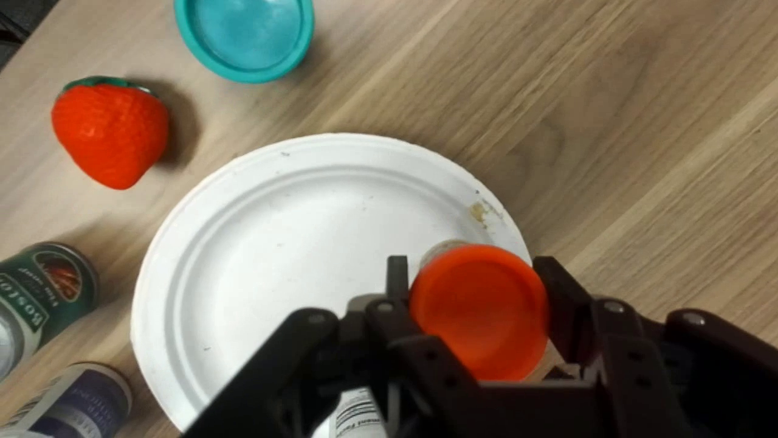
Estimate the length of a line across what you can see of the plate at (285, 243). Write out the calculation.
Physical size ≈ 19.2 cm
Edge pixels: (130, 332), (467, 171)
Size in pixels = sqrt((467 - 130)^2 + (332 - 171)^2) = 373 px
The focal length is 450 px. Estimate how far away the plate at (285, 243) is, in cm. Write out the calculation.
Depth = focal length * physical size / size in pixels = 450 * 19.2 / 373 = 23.2 cm
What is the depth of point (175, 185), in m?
0.235
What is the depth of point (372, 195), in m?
0.232
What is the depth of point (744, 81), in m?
0.248
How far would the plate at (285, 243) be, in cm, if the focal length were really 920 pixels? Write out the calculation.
Depth = focal length * physical size / size in pixels = 920 * 19.2 / 373 = 47.4 cm
